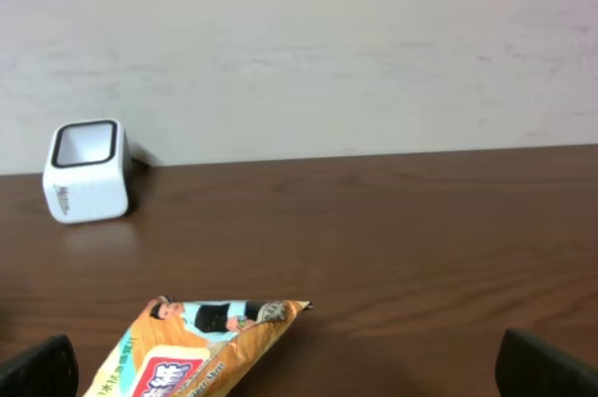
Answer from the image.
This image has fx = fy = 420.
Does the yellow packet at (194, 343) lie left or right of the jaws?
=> Left
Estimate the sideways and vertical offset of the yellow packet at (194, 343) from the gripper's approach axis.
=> Left by 2.1 inches and down by 4.0 inches
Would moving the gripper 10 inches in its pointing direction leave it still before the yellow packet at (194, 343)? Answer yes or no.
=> No
